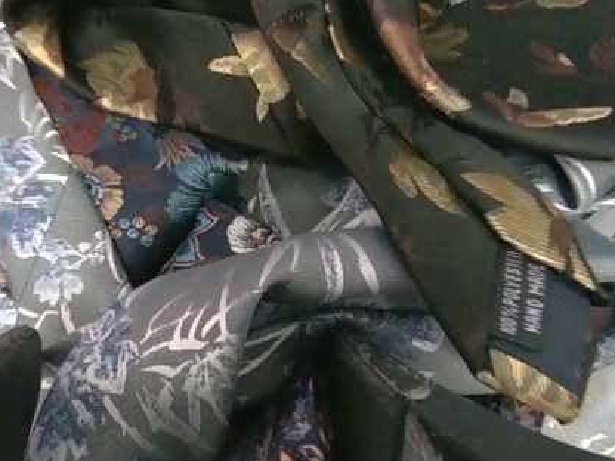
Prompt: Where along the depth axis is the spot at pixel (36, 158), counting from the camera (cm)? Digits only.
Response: 16.7

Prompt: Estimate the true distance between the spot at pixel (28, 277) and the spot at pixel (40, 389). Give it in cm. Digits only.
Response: 3.6

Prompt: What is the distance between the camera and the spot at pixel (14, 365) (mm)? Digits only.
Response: 116

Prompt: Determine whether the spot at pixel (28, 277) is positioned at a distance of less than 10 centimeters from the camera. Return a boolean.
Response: False

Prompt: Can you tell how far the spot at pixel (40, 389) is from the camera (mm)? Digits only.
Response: 132

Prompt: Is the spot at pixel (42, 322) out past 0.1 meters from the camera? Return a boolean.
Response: True

